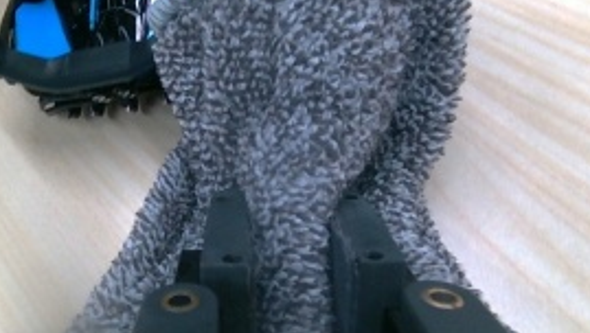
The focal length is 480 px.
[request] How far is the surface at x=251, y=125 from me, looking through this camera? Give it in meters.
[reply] 0.086 m
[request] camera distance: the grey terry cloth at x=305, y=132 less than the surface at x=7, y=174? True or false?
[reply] true
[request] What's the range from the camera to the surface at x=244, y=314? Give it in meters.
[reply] 0.064 m
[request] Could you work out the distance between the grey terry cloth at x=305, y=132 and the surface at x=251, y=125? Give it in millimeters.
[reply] 12 mm
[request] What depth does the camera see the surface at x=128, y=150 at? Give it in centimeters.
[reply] 14.0 cm
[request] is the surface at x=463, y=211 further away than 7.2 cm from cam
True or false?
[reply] true
